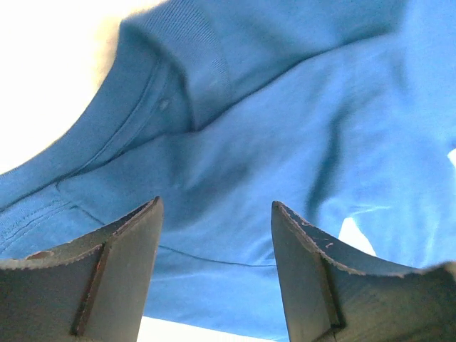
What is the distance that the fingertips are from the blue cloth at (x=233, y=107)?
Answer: It's 2.3in.
